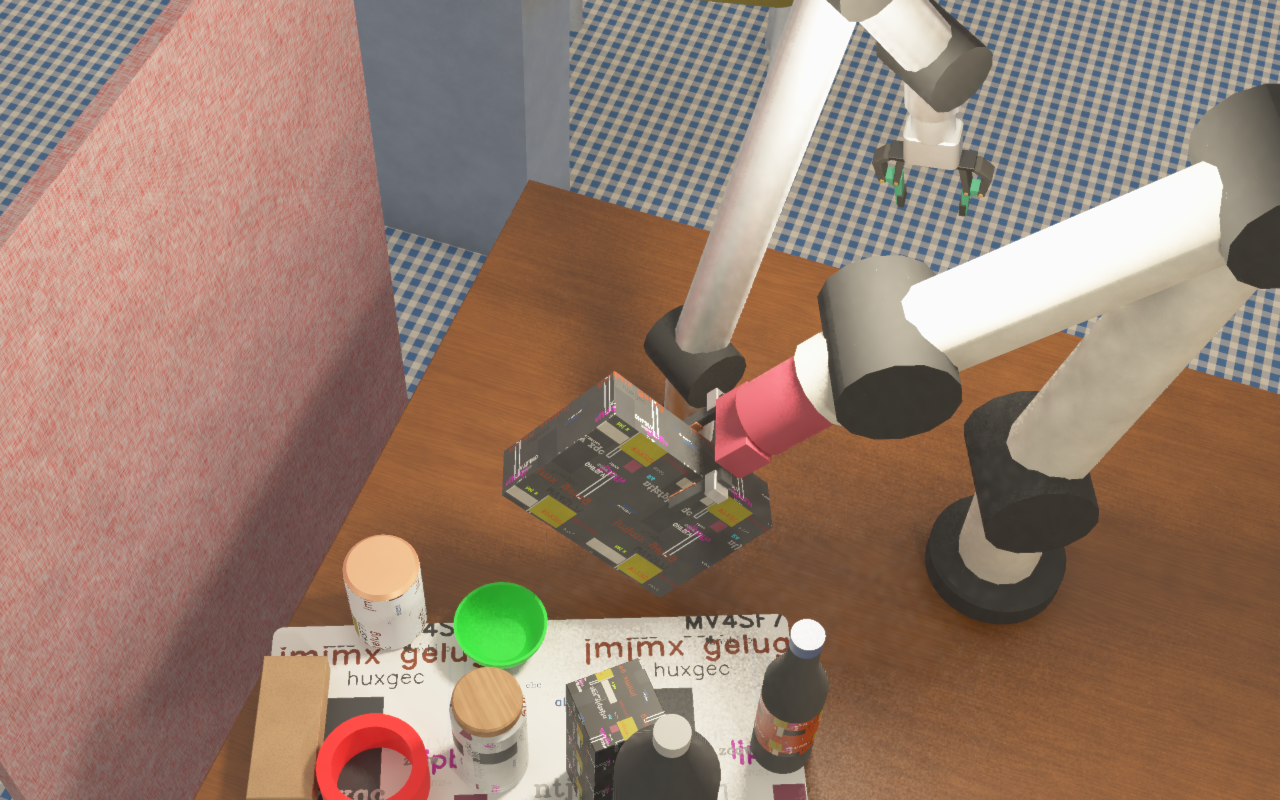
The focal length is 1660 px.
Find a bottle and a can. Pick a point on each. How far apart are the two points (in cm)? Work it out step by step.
Bottle: at (791, 702), depth ~ 149.8 cm
Can: at (385, 591), depth ~ 159.5 cm
Gap across the image ~ 39.1 cm
Depth gap = 159.5 - 149.8 = 9.7 cm
Total distance = sqrt(gap across the image**2 + depth gap**2) = sqrt(39.1**2 + 9.7**2) = 40.3 cm
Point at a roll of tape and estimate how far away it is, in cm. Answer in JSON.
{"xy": [370, 737], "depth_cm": 159.8}
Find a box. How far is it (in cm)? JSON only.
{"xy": [605, 724], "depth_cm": 143.8}
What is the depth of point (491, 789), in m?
1.581
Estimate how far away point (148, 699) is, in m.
1.969
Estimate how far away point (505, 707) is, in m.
1.496
